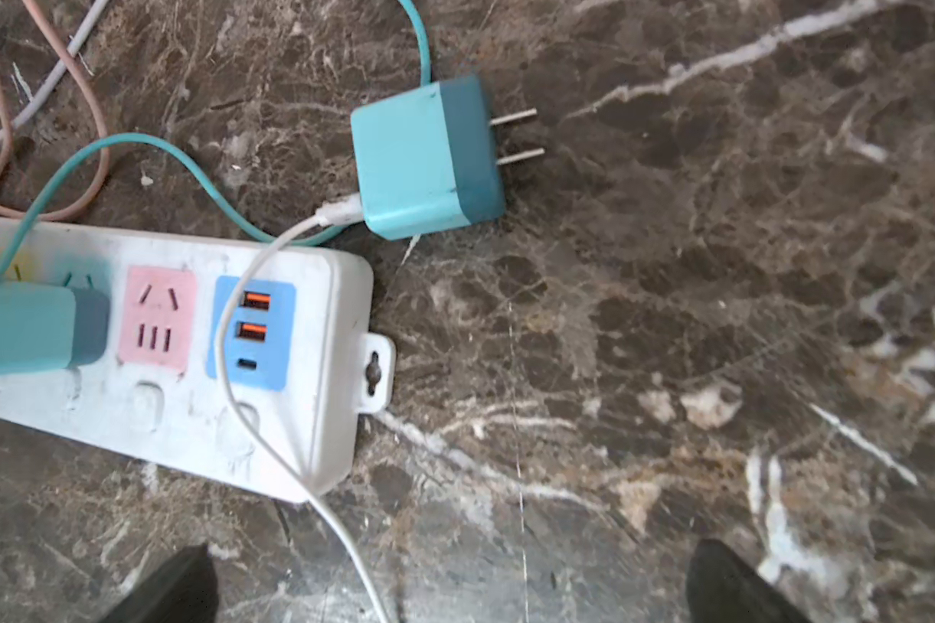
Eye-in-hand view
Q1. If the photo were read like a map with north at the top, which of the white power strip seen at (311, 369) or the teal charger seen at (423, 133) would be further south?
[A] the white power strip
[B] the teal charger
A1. A

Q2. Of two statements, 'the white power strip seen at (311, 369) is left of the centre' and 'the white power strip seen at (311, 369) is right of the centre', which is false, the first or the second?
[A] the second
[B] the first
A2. A

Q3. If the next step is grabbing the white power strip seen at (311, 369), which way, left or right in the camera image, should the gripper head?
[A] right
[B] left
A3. B

